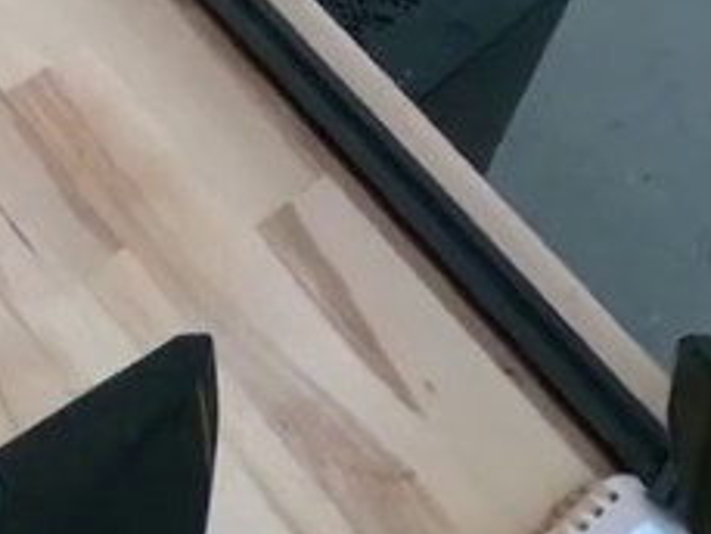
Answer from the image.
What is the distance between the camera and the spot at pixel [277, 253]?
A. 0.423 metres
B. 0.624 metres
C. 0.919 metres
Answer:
A
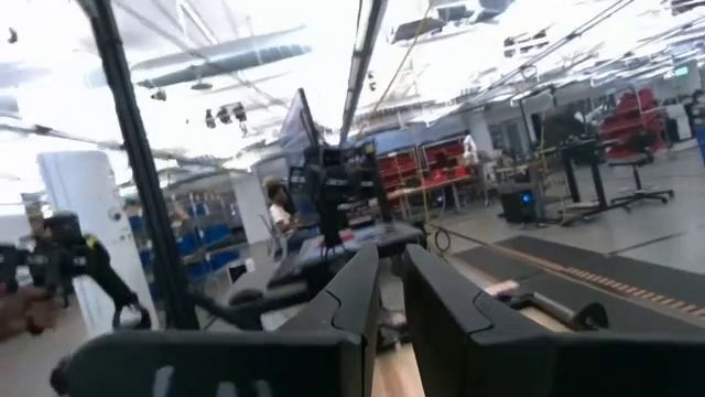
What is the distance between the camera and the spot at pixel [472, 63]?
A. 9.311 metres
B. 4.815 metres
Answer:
B
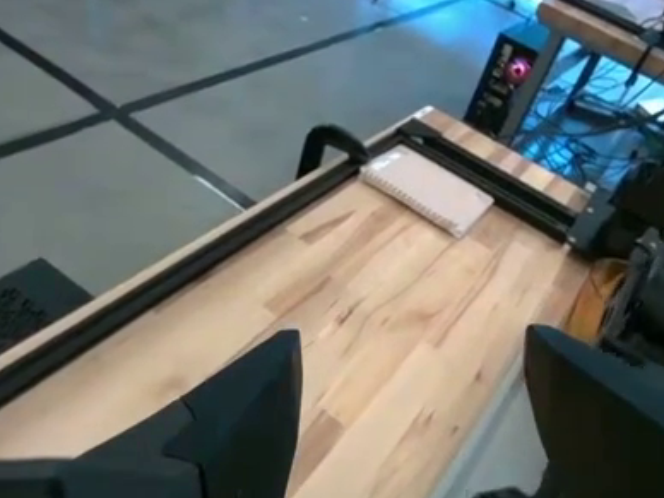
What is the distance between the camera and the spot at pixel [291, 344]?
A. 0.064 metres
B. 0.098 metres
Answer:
B
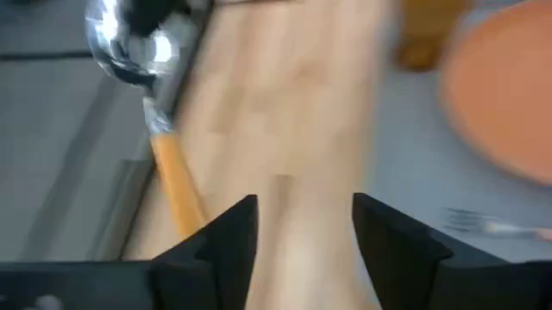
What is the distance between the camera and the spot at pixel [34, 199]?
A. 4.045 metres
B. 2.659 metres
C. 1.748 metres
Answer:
C
